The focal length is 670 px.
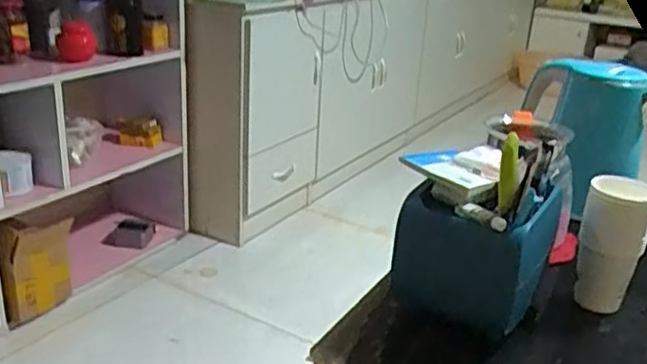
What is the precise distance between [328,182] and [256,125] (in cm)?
36.7

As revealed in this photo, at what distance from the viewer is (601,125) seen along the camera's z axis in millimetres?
1051

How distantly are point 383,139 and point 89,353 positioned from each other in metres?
1.347

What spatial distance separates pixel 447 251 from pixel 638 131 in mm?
491

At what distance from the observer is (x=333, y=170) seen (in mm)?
2073

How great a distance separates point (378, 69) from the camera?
2.406 metres

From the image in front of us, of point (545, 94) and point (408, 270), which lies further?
point (545, 94)

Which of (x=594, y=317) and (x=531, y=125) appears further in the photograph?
(x=531, y=125)

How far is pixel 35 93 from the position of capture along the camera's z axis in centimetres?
111.8

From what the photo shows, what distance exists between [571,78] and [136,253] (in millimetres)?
1024

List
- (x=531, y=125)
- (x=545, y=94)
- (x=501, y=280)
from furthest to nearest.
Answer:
(x=545, y=94), (x=531, y=125), (x=501, y=280)

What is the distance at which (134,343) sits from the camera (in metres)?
1.342

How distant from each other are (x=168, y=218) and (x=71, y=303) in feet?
1.494

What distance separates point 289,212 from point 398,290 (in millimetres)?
1071

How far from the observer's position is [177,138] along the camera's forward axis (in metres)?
1.798

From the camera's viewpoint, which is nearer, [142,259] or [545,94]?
[545,94]

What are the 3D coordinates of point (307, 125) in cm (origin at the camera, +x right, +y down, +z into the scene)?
(-4.7, -17.1, 200.7)

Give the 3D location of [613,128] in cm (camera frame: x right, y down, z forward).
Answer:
(45.2, -8.4, 104.1)

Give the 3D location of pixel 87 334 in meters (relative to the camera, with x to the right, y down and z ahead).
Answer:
(-0.465, 0.301, 1.314)

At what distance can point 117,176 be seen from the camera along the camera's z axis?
141.5 cm

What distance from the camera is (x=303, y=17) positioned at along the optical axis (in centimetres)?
204.8

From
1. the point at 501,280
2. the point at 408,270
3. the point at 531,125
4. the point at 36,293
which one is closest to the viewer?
the point at 501,280

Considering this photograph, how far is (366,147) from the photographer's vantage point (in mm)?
2300
